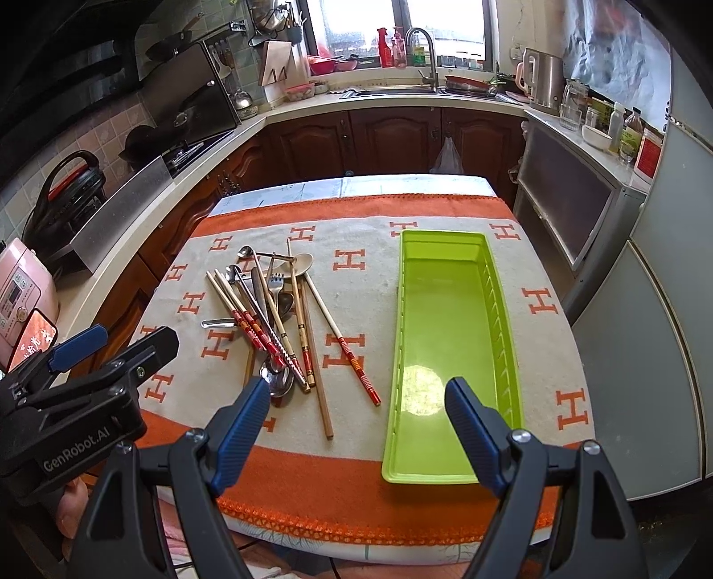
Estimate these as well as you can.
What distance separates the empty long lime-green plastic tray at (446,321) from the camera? 30.6 cm.
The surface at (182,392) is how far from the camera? 28.8 cm.
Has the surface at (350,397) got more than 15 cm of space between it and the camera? Yes.
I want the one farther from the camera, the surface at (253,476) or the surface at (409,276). The surface at (409,276).
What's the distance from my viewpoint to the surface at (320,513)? 19.6 cm.
